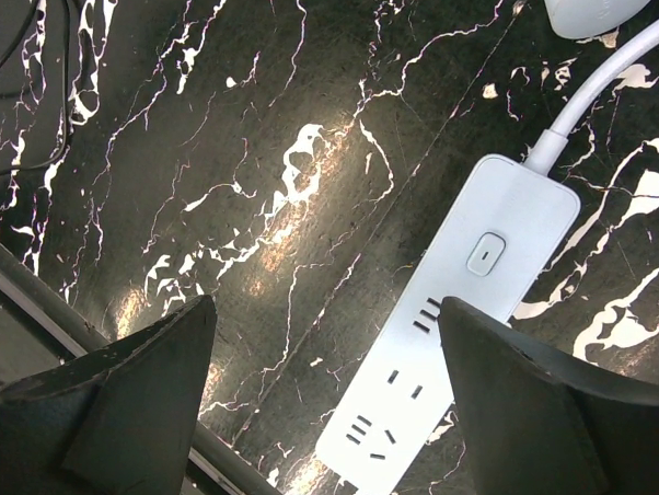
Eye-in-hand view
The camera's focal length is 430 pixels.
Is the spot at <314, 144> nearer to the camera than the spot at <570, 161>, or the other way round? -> The spot at <570, 161> is nearer the lens.
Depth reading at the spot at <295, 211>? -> The spot at <295, 211> sits about 0.236m away.
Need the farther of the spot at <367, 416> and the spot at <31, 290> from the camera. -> My answer is the spot at <31, 290>.
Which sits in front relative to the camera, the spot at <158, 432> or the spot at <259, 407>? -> The closer one is the spot at <158, 432>.
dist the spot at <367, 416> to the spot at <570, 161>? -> Roughly 0.150m in a straight line.
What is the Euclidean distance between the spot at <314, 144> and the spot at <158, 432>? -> About 0.163m apart.
